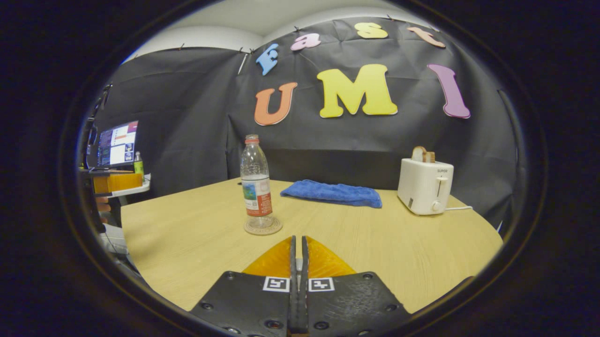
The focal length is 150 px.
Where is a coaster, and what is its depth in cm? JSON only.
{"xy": [275, 226], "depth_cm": 31.8}
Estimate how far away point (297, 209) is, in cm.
42.5
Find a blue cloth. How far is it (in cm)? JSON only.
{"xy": [344, 194], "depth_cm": 49.3}
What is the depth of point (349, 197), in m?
0.467
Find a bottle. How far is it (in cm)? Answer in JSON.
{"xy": [253, 163], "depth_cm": 29.5}
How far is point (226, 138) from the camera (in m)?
0.980
